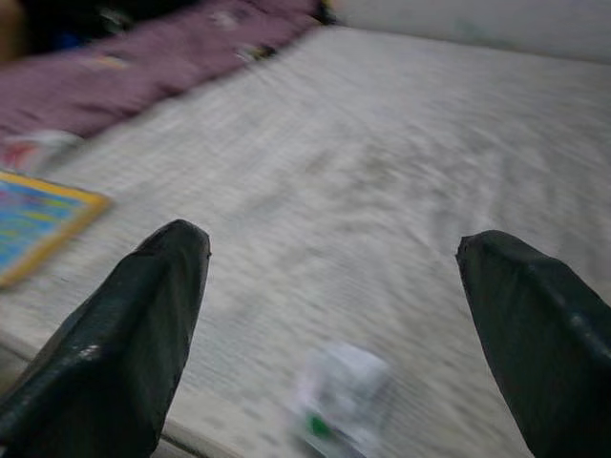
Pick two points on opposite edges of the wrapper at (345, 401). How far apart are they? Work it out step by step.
Physical span ~ 6.3 cm
Endpoints: (293, 391), (376, 408)
Span in the image = sqrt((376 - 293)**2 + (408 - 391)**2) = 85 px
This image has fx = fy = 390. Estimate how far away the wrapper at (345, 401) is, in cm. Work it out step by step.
Depth = focal length * physical span / span in the image = 390 * 6.3 / 85 = 28.9 cm
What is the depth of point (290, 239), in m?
0.437
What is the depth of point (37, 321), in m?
0.343
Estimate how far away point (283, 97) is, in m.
0.779
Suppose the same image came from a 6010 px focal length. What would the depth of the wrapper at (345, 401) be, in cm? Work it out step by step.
Depth = focal length * physical span / span in the image = 6010 * 6.3 / 85 = 445.4 cm
